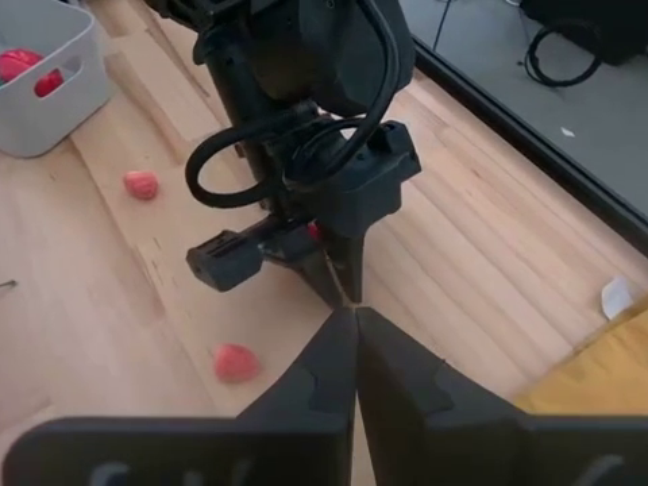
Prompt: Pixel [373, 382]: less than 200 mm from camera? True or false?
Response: true

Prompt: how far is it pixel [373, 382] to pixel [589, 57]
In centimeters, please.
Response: approx. 246.7 cm

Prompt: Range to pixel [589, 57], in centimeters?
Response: approx. 203.7 cm

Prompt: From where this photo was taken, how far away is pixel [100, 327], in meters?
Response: approx. 0.327 m

